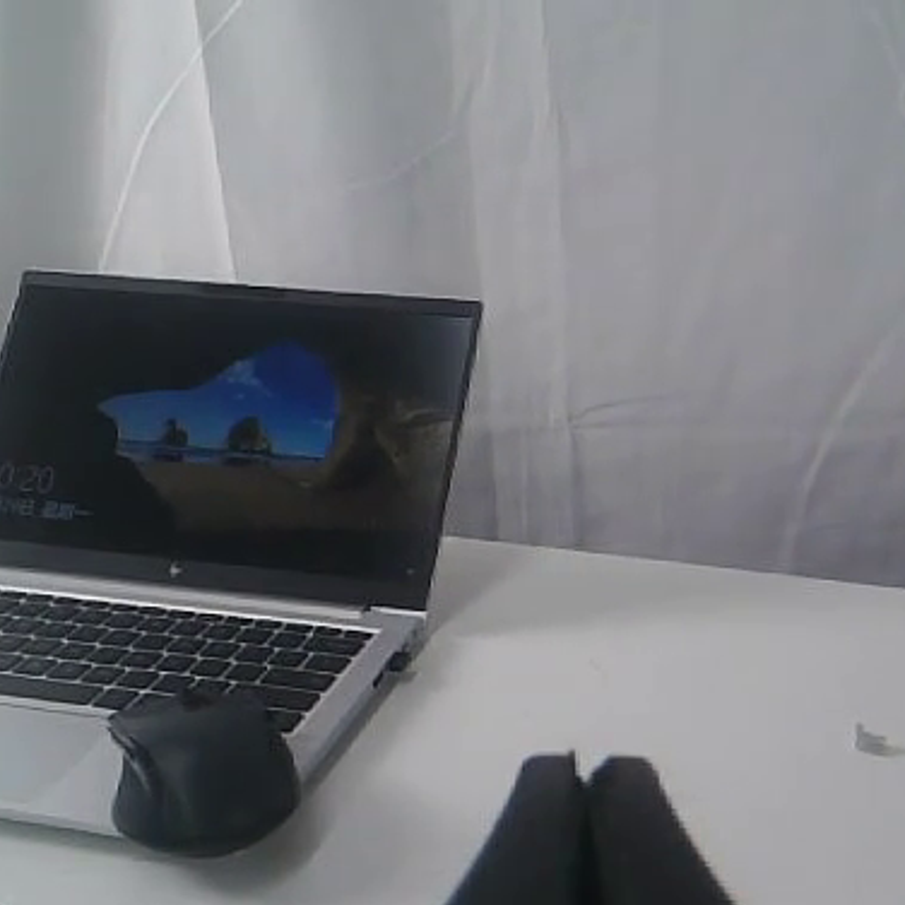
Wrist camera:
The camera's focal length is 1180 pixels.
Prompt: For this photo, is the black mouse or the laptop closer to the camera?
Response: black mouse

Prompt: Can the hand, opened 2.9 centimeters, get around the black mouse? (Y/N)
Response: N

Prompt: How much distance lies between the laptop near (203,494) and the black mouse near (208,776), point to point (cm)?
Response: 27.2

